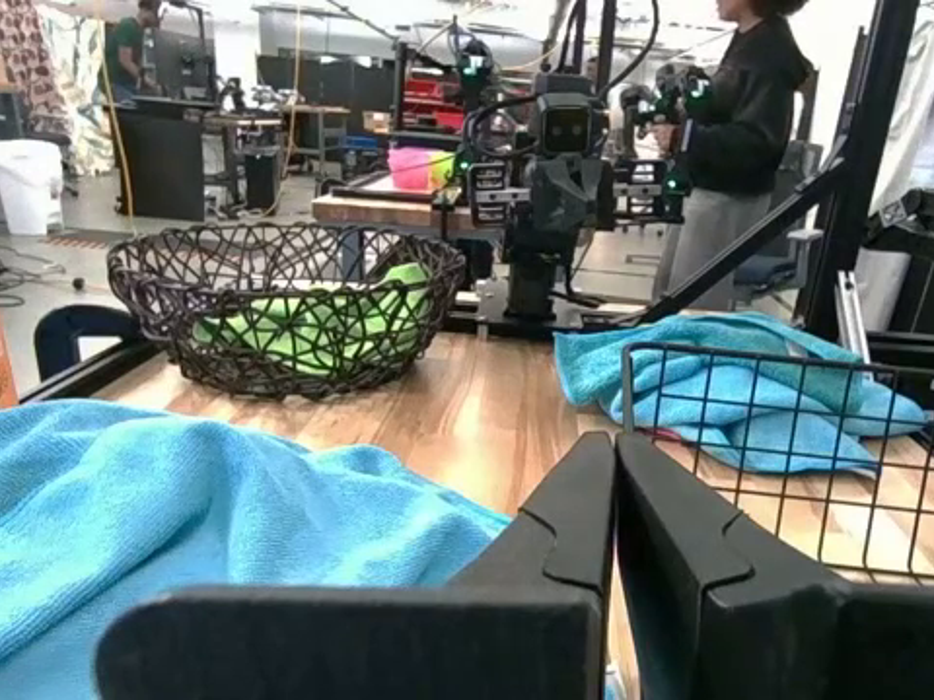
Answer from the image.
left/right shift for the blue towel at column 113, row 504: 21.8 centimeters left.
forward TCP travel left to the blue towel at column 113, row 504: 15.1 centimeters.
